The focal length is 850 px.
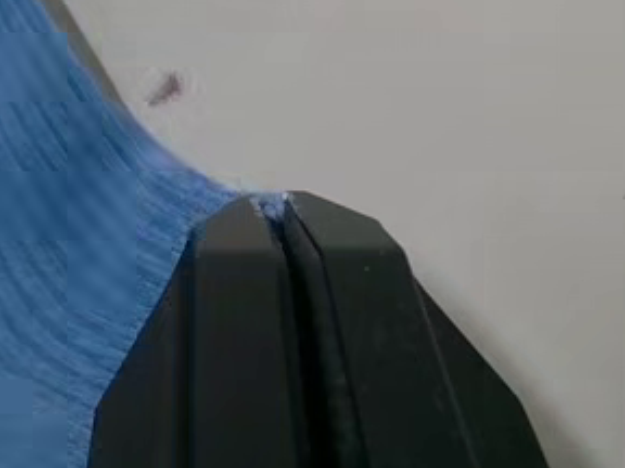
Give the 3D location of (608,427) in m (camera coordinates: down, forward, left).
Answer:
(0.024, 0.115, -0.037)

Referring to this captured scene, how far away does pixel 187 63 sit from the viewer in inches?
5.57

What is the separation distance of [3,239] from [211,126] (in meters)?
0.037

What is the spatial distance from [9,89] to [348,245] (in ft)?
0.258

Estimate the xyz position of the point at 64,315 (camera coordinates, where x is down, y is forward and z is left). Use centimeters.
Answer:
(1.2, 11.9, 3.5)

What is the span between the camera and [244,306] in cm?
7.1

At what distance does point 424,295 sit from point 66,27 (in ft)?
0.339

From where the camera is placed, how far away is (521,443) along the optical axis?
0.066 meters

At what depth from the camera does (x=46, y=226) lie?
0.124 meters

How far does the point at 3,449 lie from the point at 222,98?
0.205 ft

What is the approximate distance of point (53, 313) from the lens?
11.9 centimetres

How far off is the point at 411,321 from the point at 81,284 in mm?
63

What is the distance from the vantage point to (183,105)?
0.138m

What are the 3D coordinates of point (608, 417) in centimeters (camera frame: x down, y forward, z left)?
(2.3, 11.5, -3.7)

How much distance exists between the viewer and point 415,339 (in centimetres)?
7.0

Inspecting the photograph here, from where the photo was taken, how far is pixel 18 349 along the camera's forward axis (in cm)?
11.8

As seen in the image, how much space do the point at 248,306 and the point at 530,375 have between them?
0.059 metres

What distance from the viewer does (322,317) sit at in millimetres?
71
